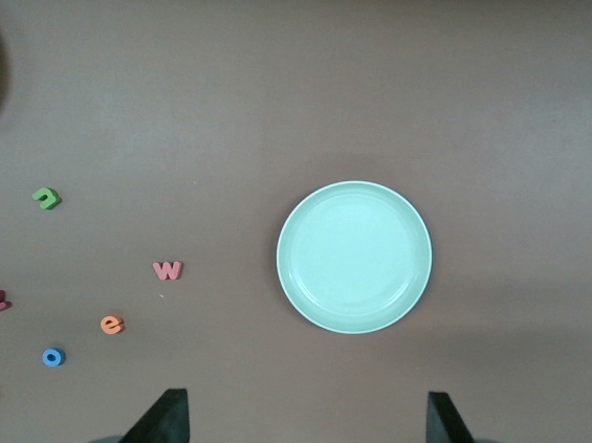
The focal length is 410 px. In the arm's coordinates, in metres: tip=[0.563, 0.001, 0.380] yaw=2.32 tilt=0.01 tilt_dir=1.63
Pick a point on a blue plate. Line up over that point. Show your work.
Blue plate: at (354, 243)
Spot straight below the gripper: (325, 263)
Offset right in the image ≈ 0.039 m
Offset up in the image ≈ 0.025 m
Image right, in the arm's axes = (cos(yaw), sin(yaw)) = (cos(2.32), sin(2.32)) = (-0.681, 0.732)
Image up, in the arm's axes = (-sin(yaw), cos(yaw)) = (-0.732, -0.681)
Move = offset right × image right + offset up × image up = 0.039 × (-0.681, 0.732) + 0.025 × (-0.732, -0.681) = (-0.045, 0.012) m
Goal = tip + move = (0.563, 0.001) + (-0.045, 0.012) = (0.518, 0.013) m
Length of the move = √((-0.045)² + 0.012²) = 0.047 m
Lined up before moving (within 0.02 m)? 0.047 ≥ 0.02, so no
